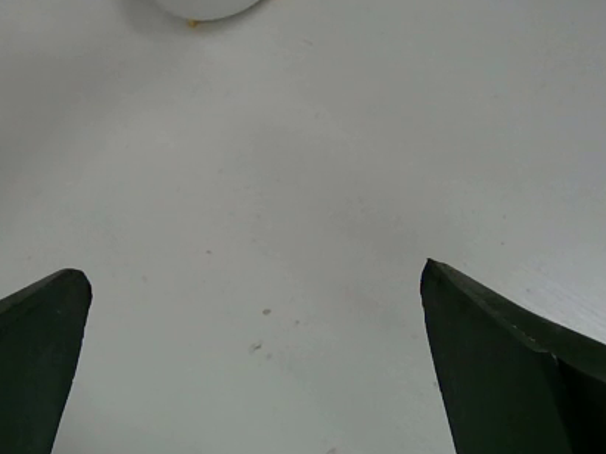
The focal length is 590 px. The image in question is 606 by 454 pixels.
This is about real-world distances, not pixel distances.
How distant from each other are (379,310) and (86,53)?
0.397m

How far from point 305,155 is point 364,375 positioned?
18.3cm

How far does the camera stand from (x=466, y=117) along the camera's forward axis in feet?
1.546

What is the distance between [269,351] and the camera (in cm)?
42.3

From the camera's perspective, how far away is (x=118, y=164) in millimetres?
515

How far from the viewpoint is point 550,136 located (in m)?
0.452

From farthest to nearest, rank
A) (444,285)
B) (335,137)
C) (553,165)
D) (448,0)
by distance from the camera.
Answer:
(448,0)
(335,137)
(553,165)
(444,285)

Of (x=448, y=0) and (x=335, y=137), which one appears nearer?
(x=335, y=137)

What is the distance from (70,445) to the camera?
0.421 metres

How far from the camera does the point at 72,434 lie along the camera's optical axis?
42.4 cm

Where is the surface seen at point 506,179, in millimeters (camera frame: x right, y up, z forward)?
(152, 36, 444)

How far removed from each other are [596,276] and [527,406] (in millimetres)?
354

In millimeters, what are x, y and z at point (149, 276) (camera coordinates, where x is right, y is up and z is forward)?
(-123, -39, 464)

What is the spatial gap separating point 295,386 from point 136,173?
0.234 m

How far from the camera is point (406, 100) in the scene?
0.487 m

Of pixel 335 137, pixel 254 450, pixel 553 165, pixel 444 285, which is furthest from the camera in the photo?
pixel 335 137

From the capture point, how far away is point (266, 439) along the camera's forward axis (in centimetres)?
39.9

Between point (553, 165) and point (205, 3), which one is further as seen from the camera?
point (205, 3)

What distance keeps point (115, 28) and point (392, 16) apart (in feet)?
0.928

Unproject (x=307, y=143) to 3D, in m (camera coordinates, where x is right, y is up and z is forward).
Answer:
(0.003, 0.070, 0.488)

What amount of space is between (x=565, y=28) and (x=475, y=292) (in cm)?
44.9

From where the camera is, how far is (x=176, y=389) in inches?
16.67

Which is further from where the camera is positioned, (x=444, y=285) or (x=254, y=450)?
(x=254, y=450)
